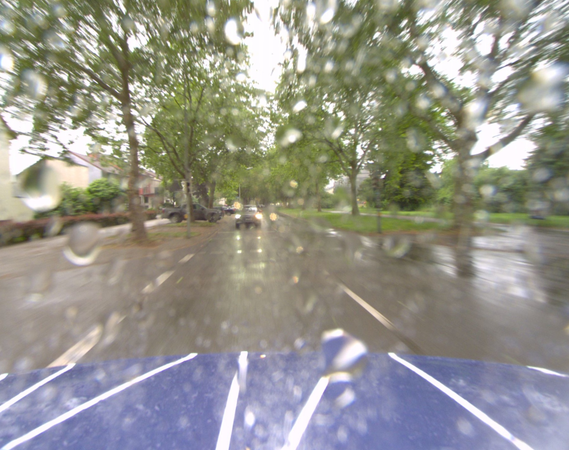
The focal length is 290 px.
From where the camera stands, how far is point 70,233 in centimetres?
1596

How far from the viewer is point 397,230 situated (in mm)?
16245

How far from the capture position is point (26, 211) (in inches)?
778

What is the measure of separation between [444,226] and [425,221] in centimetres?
543

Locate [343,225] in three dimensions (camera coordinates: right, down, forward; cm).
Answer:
(385, -3, 2074)

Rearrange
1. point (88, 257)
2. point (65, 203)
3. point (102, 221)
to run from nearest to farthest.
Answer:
point (88, 257) < point (102, 221) < point (65, 203)

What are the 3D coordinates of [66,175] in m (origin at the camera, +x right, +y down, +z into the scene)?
(-21.40, -4.75, 25.16)

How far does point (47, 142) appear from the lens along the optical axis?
38.1ft

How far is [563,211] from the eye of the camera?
25.7 meters

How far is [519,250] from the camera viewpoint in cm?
1072

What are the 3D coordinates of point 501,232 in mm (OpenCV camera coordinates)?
(9040, 273, 13776)

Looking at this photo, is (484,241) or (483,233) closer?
(484,241)

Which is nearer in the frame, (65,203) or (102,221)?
(102,221)

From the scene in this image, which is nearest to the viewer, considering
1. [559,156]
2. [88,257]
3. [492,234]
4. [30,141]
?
[88,257]

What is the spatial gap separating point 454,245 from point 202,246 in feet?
32.1

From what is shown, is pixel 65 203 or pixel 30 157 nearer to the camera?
pixel 30 157

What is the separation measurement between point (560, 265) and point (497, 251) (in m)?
2.15

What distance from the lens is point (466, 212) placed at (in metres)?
13.9

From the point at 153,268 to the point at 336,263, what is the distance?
525 cm

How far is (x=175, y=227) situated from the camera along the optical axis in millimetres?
20547

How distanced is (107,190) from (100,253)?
61.7 ft

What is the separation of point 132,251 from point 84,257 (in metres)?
1.66

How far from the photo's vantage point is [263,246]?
12100 mm
